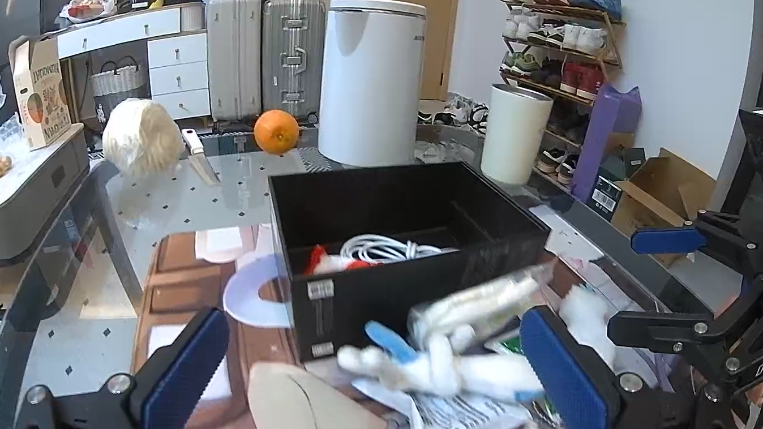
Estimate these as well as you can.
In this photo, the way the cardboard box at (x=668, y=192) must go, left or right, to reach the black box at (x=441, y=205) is left.
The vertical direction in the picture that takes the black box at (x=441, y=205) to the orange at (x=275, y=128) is up.
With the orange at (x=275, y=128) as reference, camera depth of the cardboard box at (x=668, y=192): farther.
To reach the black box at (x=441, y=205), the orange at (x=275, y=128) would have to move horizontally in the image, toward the right.
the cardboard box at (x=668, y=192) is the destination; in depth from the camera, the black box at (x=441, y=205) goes farther
